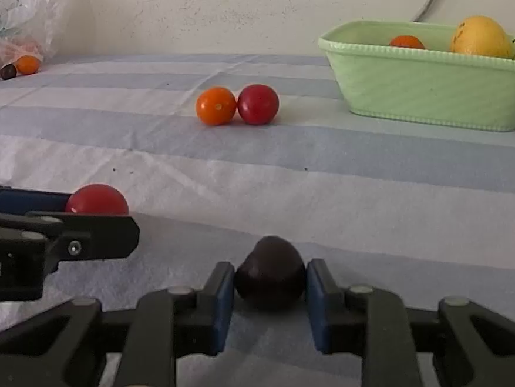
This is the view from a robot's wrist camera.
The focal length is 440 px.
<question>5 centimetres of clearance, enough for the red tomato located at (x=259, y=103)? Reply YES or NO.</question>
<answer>YES.</answer>
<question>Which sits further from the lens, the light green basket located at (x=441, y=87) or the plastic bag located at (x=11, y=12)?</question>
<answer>The plastic bag.</answer>
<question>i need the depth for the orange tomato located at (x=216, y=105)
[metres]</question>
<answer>0.297 metres.</answer>
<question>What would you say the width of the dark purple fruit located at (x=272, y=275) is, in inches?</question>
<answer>0.9 inches.</answer>
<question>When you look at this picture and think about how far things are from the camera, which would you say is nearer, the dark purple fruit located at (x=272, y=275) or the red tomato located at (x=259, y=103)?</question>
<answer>The dark purple fruit.</answer>
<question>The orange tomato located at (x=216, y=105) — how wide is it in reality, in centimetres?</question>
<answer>2.8 centimetres.</answer>
